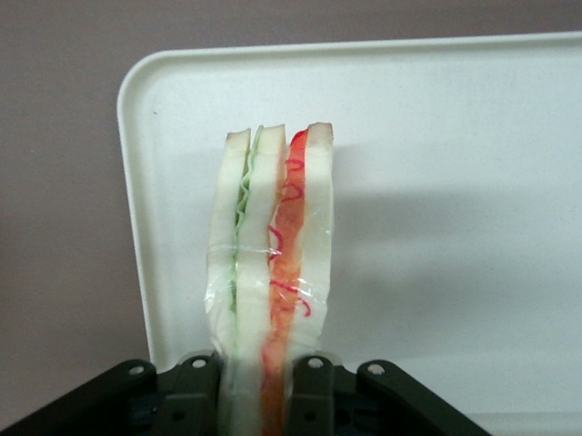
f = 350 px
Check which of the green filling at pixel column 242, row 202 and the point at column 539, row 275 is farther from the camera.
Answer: point at column 539, row 275
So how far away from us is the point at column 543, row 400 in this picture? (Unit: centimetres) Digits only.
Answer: 25.2
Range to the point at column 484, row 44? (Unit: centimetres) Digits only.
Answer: 20.2
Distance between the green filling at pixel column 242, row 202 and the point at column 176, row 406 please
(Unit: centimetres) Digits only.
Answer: 6.9
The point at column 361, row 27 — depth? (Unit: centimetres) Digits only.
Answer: 20.6
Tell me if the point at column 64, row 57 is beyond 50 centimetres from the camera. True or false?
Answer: False
